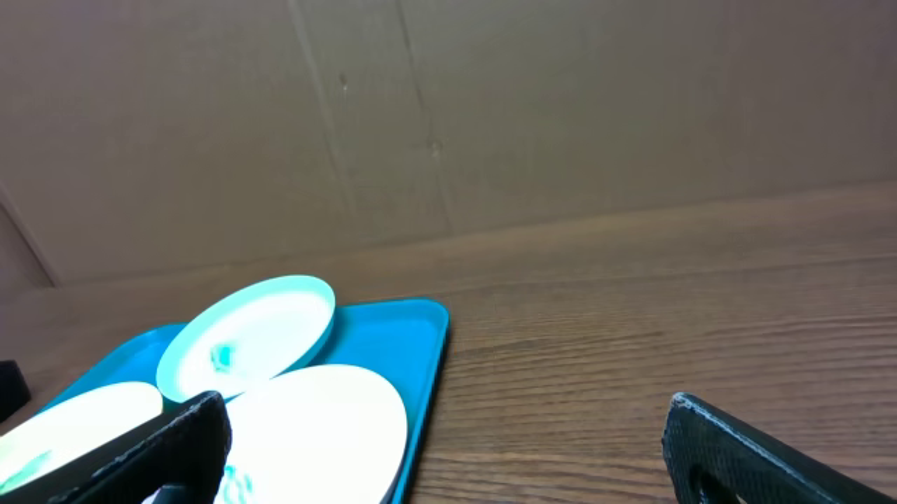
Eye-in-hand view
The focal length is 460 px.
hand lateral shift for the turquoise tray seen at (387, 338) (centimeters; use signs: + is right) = -5.9
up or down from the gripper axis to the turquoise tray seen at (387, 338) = down
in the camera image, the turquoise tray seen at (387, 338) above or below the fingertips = above
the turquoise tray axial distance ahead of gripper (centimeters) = 30.2
